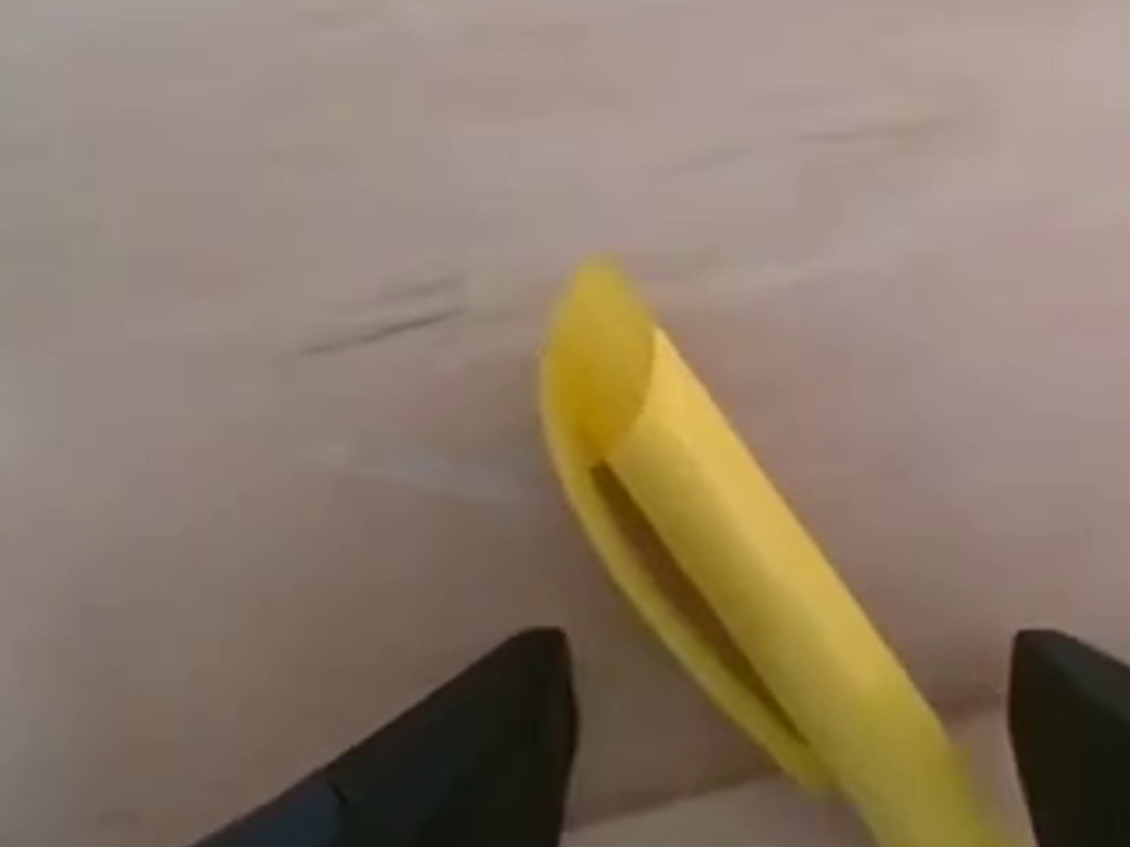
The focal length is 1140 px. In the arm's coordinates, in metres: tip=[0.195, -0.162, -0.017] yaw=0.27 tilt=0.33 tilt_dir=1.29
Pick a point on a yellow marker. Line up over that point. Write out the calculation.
Yellow marker: pixel (757, 603)
Spot straight below the gripper: (799, 690)
Error right in the picture ≈ -0.008 m
Error up in the picture ≈ 0.010 m
Picture right, in the arm's axes = (cos(yaw), sin(yaw)) = (cos(0.27), sin(0.27)) = (0.964, 0.267)
Picture up, in the arm's axes = (-sin(yaw), cos(yaw)) = (-0.267, 0.964)
Move = error right * picture right + error up * picture up = -0.008 * (0.964, 0.267) + 0.010 * (-0.267, 0.964) = (-0.010, 0.008) m
New position = tip + move = (0.195, -0.162) + (-0.010, 0.008) = (0.185, -0.154) m
Distance to move = sqrt((-0.010)^2 + 0.008^2) = 0.013 m
Lined up before moving (within 0.02 m)? 0.013 < 0.02, so yes
